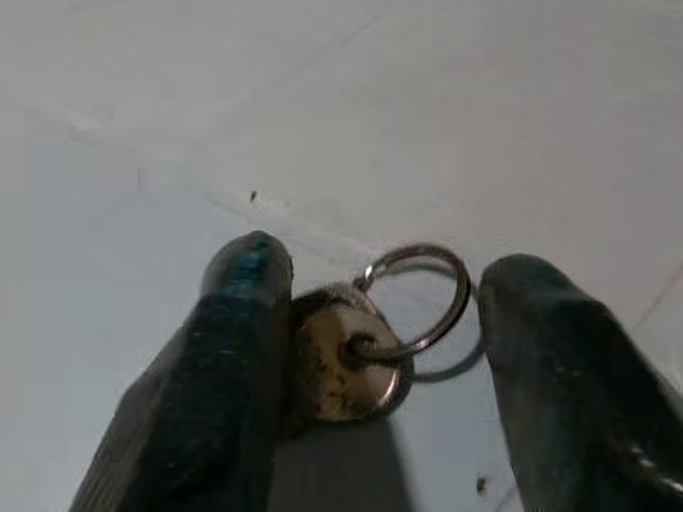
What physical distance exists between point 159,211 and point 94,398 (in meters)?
0.051

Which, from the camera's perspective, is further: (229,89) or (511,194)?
(229,89)

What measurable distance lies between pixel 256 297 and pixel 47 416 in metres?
0.058

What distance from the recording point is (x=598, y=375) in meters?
0.065

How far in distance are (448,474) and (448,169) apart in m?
0.075

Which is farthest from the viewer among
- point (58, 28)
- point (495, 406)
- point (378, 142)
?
point (58, 28)

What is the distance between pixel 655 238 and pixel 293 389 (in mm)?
83

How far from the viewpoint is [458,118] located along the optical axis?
0.153 metres

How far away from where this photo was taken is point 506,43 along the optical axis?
0.174m

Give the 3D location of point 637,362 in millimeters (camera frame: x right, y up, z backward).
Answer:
(35, -13, -67)

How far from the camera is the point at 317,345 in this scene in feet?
0.354

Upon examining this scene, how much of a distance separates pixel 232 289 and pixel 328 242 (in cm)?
4.9

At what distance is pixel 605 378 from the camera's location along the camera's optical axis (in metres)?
0.065

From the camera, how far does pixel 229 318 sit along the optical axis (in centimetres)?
7.2

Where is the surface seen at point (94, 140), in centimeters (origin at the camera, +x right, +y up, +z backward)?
(-7.2, 3.3, -16.4)

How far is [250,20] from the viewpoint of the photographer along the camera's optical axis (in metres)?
0.198

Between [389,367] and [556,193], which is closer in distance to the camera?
[389,367]

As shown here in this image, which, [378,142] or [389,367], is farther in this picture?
[378,142]

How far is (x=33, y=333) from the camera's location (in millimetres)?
122

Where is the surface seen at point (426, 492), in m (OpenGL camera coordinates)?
(0.013, -0.037, -0.089)

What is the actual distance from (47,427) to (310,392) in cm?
5.0

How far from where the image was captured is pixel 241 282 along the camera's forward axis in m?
0.084

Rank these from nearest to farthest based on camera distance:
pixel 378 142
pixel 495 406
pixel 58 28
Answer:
1. pixel 495 406
2. pixel 378 142
3. pixel 58 28
